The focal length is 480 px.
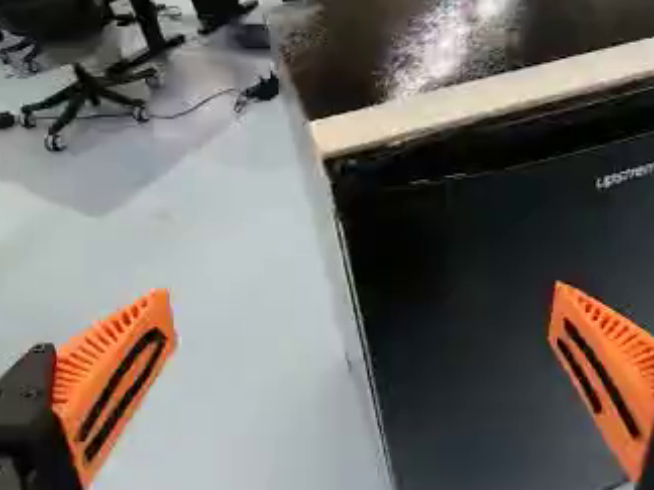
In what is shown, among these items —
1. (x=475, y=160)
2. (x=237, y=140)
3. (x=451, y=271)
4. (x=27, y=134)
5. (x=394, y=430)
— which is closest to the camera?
(x=475, y=160)

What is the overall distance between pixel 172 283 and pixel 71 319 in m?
0.28

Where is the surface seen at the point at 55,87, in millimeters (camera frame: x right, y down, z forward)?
(-1596, -934, 2882)

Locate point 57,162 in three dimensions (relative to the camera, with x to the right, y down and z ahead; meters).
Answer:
(-1.165, -0.365, 2.157)

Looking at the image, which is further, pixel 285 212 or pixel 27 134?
pixel 27 134

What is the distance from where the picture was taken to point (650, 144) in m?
0.34

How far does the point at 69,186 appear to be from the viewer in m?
1.98

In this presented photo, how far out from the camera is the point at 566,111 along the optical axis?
32.2 centimetres

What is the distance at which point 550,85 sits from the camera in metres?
0.35

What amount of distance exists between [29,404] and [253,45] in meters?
3.06

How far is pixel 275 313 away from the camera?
1.28m

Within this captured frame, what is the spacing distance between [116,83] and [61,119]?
424 millimetres

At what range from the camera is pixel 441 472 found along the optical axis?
619 millimetres

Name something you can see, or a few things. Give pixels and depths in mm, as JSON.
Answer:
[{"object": "black fridge", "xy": [505, 319], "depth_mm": 437}]

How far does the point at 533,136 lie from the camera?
0.32 meters

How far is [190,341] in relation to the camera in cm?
126.7

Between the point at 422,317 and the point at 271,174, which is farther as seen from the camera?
the point at 271,174

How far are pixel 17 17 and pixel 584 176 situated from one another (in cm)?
214.6
